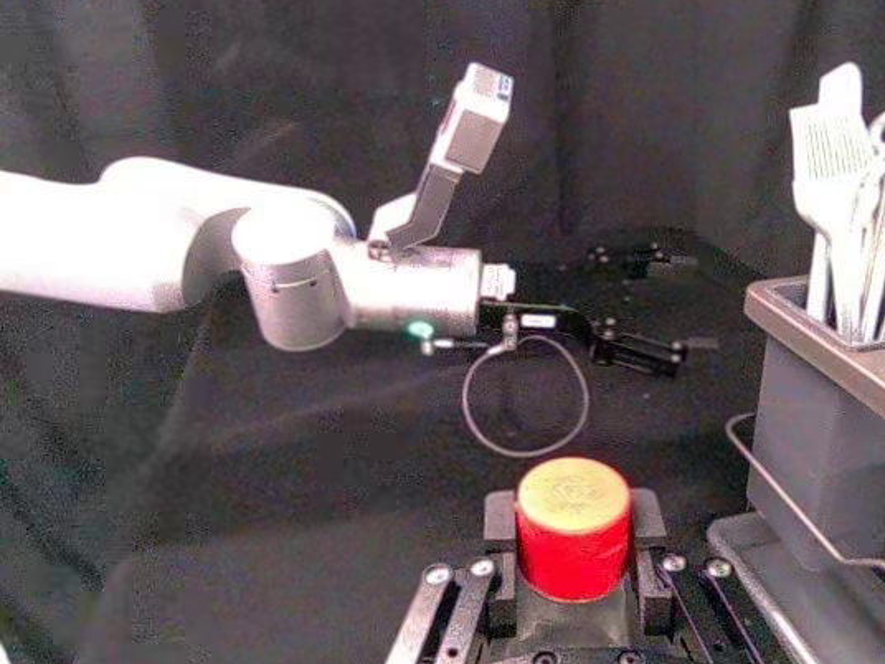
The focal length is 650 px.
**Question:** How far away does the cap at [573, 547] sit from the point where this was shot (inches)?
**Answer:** ~5.1 inches

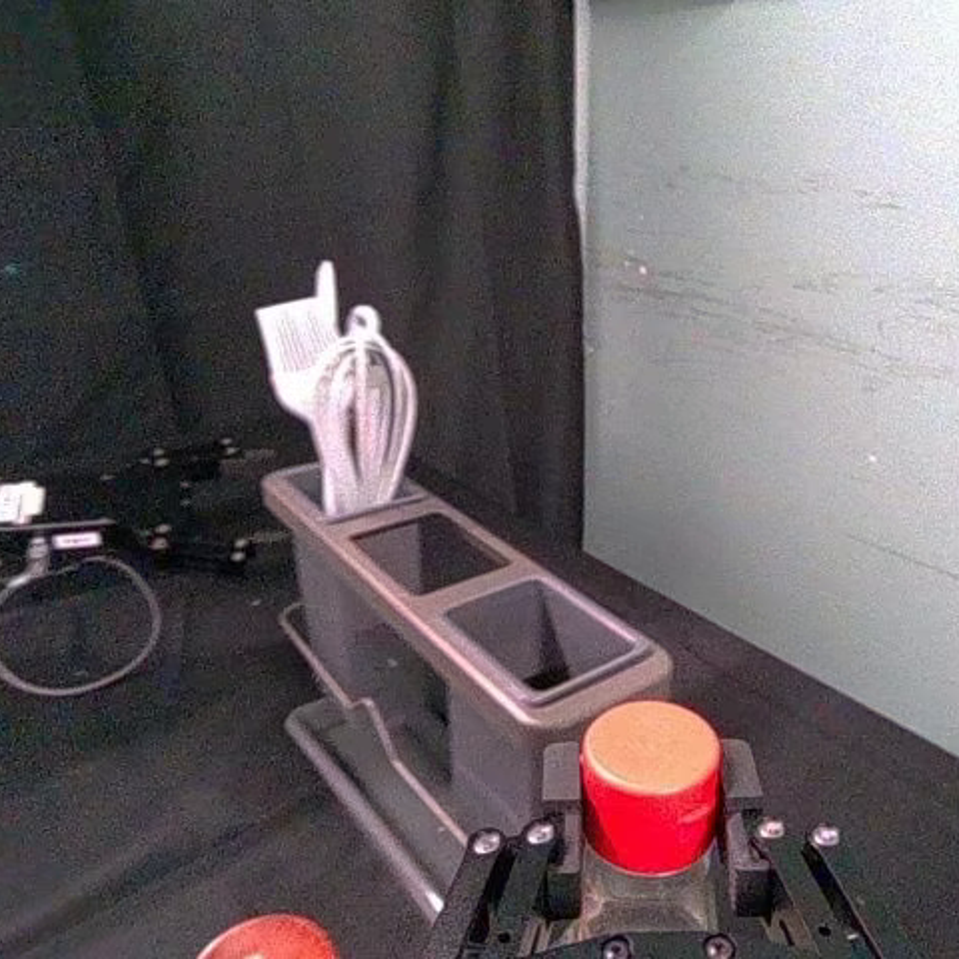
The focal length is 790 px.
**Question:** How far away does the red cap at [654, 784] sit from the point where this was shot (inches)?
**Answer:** ~5.1 inches

